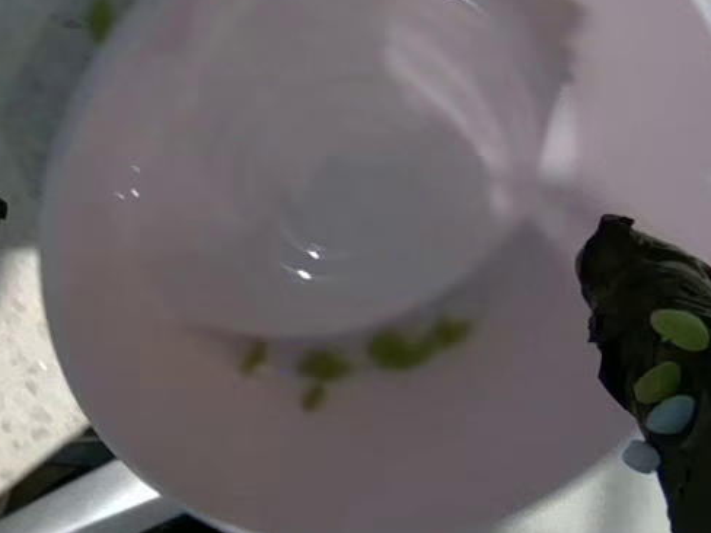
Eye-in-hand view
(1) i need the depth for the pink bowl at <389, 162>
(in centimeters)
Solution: 18.9
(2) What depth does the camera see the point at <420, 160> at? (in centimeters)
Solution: 19.0
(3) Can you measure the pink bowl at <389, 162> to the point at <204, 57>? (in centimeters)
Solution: 4.2
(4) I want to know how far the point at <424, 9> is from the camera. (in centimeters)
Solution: 17.7
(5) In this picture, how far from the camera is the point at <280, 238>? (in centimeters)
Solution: 18.7
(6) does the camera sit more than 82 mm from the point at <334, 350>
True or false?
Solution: true
